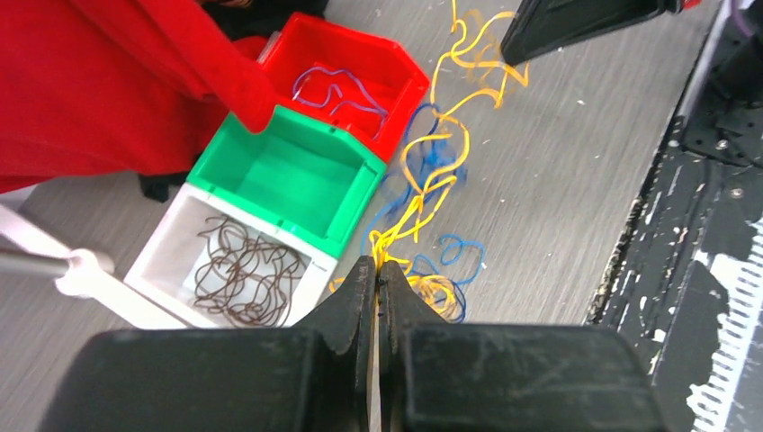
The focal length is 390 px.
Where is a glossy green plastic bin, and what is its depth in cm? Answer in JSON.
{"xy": [298, 173], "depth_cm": 49.0}
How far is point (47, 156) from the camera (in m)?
0.373
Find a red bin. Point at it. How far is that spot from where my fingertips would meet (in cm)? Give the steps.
Where the fingertips would meet: at (374, 265), depth ≈ 14.9 cm
Red bin: at (318, 49), depth ≈ 50.2 cm
Ahead = object depth − fingertip depth = 50.2 − 14.9 = 35.3 cm
Right of the fingertips ≈ -7.8 cm
Down from the fingertips ≈ -23.6 cm
Distance = √(ahead² + right² + down²) = √(35.3² + (-7.8)² + (-23.6)²) = 43.2 cm
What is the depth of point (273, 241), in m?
0.461
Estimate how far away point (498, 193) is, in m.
0.450
